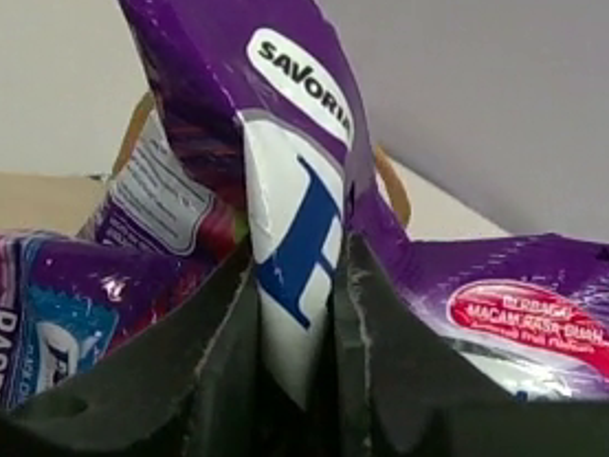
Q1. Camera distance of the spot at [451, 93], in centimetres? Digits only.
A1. 61.8

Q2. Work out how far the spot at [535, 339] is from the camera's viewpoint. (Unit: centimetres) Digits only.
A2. 15.0

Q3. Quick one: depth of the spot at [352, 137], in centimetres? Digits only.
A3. 14.9

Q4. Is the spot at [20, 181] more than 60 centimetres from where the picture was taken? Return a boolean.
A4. false

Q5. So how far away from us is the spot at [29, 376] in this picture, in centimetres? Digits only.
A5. 15.7

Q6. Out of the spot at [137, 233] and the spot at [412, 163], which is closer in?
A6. spot at [137, 233]

